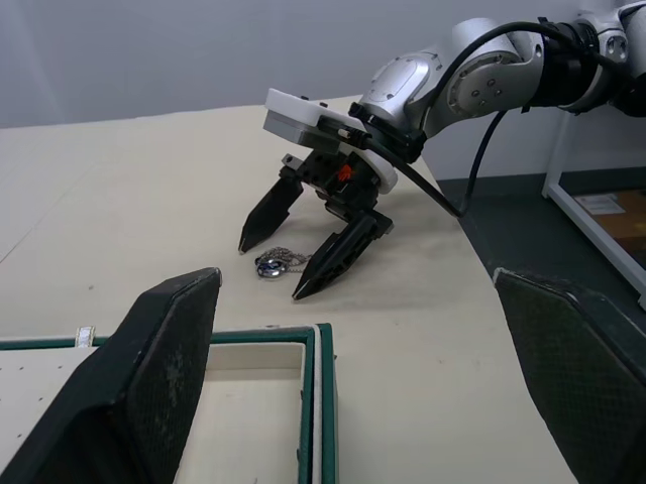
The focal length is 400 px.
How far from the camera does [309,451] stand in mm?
140

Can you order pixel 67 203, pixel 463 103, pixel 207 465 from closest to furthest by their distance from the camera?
pixel 207 465 < pixel 463 103 < pixel 67 203

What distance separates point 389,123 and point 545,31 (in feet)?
0.394

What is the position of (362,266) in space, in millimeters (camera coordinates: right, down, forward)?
(30, 18, 297)

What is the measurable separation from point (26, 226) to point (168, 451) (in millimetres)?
411

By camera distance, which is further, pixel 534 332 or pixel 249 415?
pixel 249 415

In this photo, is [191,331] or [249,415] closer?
[191,331]

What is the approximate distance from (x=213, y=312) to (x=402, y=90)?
24.1 cm

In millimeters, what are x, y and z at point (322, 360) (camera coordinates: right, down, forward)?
(0, 49, 166)

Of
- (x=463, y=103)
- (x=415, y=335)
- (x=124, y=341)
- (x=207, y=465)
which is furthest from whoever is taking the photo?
(x=463, y=103)

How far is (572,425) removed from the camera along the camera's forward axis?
7.2 cm

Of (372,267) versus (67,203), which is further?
(67,203)

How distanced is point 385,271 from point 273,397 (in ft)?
0.448

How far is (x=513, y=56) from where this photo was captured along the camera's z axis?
26.6 centimetres

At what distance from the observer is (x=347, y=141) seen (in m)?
0.264

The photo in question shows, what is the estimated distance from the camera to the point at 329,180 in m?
0.291

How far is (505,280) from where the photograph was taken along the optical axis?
0.097 m

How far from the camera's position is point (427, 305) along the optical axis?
0.262 metres

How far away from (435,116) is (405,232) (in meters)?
0.092

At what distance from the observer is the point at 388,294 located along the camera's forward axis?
272 millimetres

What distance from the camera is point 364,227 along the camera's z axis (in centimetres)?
27.9

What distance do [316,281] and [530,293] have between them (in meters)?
0.199

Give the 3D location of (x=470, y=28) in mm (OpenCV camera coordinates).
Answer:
(103, -148, 273)
